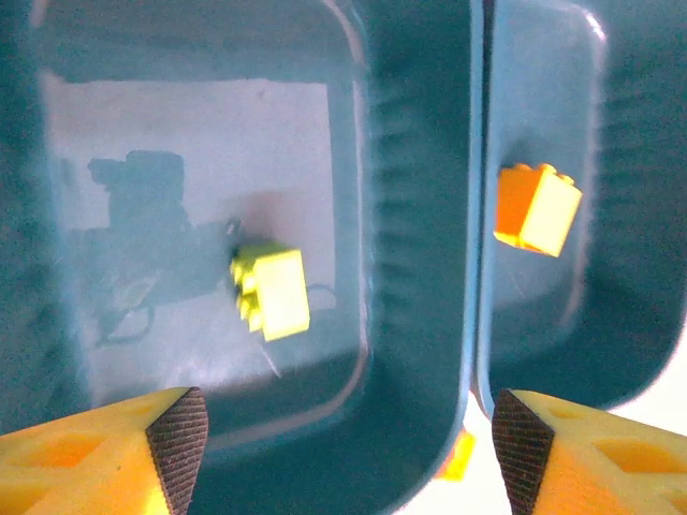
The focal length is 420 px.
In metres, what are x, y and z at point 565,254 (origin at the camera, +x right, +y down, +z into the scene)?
(0.151, -0.001, 0.283)

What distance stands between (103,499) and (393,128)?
172 mm

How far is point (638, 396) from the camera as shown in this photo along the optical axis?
23.7 cm

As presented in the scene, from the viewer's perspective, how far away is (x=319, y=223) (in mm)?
204

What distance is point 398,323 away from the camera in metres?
0.207

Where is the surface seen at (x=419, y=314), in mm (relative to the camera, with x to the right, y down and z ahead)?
(35, 27, 193)

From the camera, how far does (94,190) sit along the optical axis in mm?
161

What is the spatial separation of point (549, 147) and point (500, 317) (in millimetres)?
111

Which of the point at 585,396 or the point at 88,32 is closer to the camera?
the point at 88,32

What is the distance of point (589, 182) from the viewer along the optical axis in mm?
276

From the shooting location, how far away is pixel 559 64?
0.822 feet

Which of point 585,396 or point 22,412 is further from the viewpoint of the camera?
point 585,396

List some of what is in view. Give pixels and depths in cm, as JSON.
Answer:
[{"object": "teal tray", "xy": [412, 160], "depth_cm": 18.3}, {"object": "green brick", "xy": [271, 290], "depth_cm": 16.5}]

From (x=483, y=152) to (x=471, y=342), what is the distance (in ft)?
0.252

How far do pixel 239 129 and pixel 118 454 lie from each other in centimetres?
14.6

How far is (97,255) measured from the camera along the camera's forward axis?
165 millimetres

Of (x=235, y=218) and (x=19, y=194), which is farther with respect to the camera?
(x=235, y=218)

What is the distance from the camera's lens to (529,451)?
0.076m
